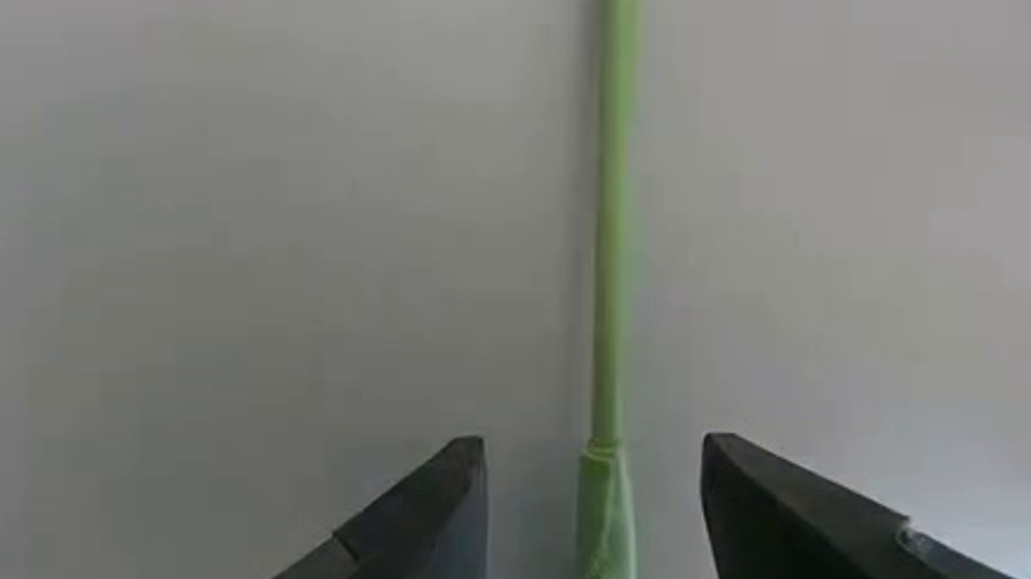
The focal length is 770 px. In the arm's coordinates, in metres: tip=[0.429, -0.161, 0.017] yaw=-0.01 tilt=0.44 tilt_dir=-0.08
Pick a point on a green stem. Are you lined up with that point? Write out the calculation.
Green stem: at (615, 264)
Spot straight below the gripper: (538, 425)
Gap right in the image ≈ 0.014 m
Gap up in the image ≈ 0.025 m
Image right, in the arm's axes = (cos(yaw), sin(yaw)) = (cos(-0.01), sin(-0.01)) = (1.000, -0.010)
Image up, in the arm's axes = (-sin(yaw), cos(yaw)) = (0.010, 1.000)
Move = gap right × image right + gap up × image up = 0.014 × (1.000, -0.010) + 0.025 × (0.010, 1.000) = (0.014, 0.025) m
Goal = tip + move = (0.429, -0.161) + (0.014, 0.025) = (0.443, -0.136) m
Length of the move = √(0.014² + 0.025²) = 0.029 m
Lined up (within 0.02 m)? 0.029 ≥ 0.02, so no
